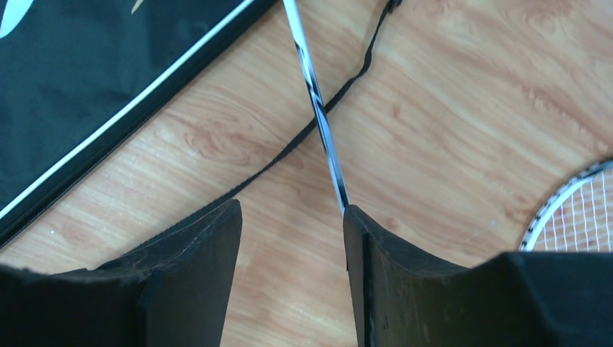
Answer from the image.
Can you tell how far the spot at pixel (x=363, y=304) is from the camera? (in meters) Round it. 0.09 meters from the camera.
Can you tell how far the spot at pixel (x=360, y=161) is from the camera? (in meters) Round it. 0.22 meters from the camera.
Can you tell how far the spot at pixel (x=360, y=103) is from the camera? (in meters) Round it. 0.22 meters from the camera.
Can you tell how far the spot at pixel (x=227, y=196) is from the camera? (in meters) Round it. 0.22 meters from the camera.
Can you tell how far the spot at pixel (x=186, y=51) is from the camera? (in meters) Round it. 0.19 meters from the camera.
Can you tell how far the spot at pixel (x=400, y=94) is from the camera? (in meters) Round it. 0.22 meters from the camera.
